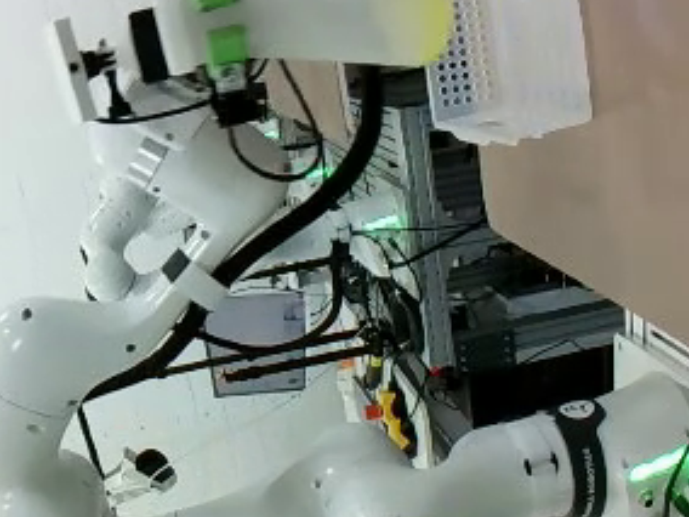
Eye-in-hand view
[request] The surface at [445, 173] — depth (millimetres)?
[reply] 2116 millimetres
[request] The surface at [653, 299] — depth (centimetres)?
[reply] 65.6 centimetres
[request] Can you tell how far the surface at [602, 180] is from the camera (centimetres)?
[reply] 70.6 centimetres
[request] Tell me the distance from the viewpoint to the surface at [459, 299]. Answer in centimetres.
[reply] 219.8 centimetres
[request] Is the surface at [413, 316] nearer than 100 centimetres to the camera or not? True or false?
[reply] False
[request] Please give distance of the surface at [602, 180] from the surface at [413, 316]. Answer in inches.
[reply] 51.9 inches
